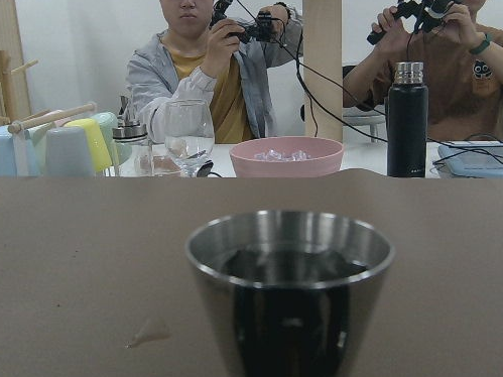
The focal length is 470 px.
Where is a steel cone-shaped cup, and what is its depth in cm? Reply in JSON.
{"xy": [266, 323], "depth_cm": 15.1}
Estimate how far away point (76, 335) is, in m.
0.293
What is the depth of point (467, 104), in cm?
144.6
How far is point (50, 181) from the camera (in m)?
0.648
